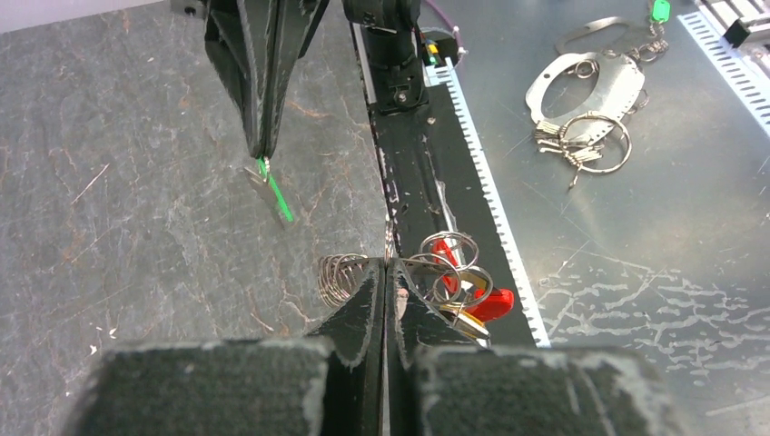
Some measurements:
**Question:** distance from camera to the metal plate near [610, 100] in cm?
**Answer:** 50.0

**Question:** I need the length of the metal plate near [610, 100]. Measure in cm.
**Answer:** 14.5

